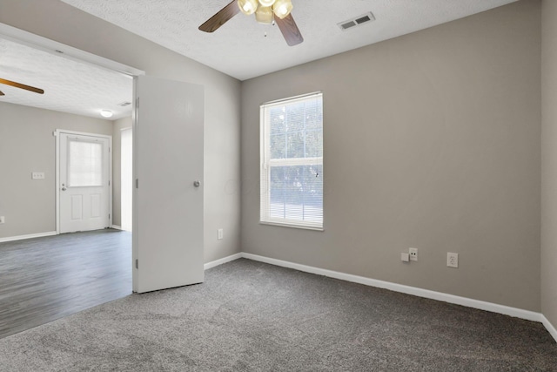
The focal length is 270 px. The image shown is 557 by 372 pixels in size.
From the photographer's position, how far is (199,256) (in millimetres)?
2996

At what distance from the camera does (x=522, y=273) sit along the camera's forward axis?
222 cm

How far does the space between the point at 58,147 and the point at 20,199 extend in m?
1.21

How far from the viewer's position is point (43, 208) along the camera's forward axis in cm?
547

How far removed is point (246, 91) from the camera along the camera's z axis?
391 cm

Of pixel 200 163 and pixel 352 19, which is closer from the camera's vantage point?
pixel 352 19

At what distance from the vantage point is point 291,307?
2.42 meters

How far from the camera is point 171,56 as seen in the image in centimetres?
305

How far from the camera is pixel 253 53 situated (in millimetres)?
3100

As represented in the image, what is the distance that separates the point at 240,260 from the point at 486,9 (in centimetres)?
371

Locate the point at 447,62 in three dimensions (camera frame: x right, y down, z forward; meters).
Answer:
(1.55, -1.13, 2.51)

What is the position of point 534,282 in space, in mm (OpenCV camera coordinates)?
(2028, 765, 2174)

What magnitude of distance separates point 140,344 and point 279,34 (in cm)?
284

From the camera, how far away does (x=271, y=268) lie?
137 inches

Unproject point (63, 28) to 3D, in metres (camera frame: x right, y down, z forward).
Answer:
(-1.74, -1.28, 2.22)

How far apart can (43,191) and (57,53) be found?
4475 millimetres

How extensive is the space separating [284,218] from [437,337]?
6.86 feet

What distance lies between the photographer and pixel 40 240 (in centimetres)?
502

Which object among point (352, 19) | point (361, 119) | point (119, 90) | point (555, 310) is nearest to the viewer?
point (555, 310)

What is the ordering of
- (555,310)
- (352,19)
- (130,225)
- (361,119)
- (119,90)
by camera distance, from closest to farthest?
(555,310) < (352,19) < (361,119) < (119,90) < (130,225)

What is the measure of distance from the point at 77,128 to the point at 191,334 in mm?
5961

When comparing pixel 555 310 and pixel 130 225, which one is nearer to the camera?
pixel 555 310

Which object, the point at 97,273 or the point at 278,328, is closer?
the point at 278,328
